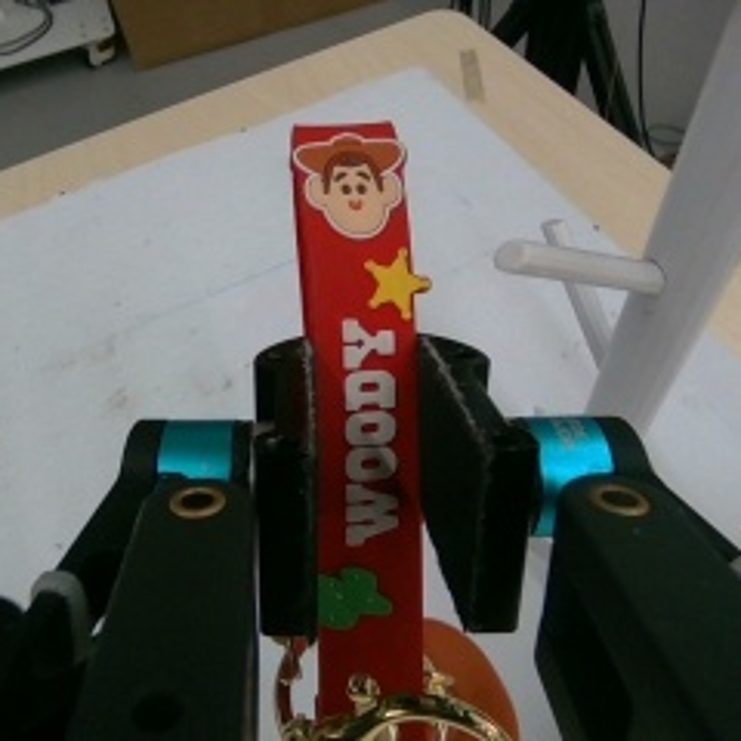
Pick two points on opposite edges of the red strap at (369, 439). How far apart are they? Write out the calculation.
Physical size: about 9.2 cm
Endpoints: (355, 128), (382, 692)
Size in the image = sqrt((382 - 355)^2 + (692 - 128)^2) = 565 px
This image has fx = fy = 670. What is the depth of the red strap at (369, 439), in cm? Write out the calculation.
Distance from the camera = focal length * physical size / size in the image = 670 * 9.2 / 565 = 10.9 cm
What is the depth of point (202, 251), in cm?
38.7
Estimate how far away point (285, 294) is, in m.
0.357
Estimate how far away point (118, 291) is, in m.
0.379
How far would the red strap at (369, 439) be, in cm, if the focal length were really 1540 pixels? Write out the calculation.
Distance from the camera = focal length * physical size / size in the image = 1540 * 9.2 / 565 = 25.1 cm
